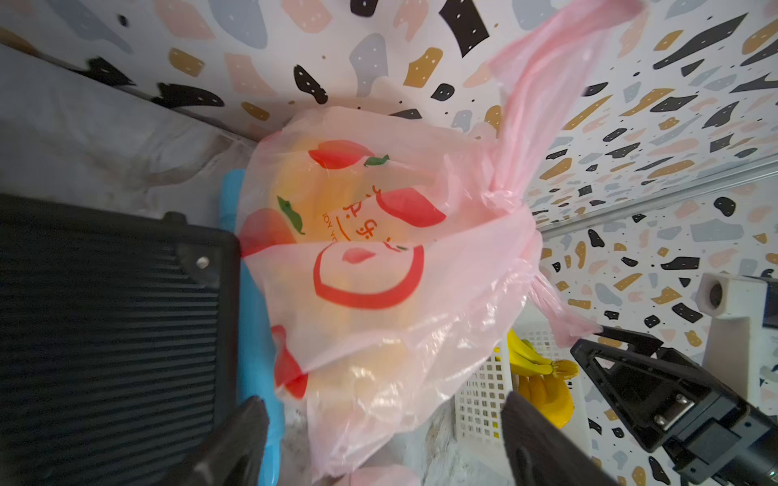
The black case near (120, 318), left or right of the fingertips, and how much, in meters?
My estimate is 0.129 meters to the left.
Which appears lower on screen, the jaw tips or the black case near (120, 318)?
The jaw tips are lower in the shot.
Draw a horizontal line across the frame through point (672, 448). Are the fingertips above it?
Yes.
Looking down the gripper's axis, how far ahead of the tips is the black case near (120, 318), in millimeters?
43 millimeters.
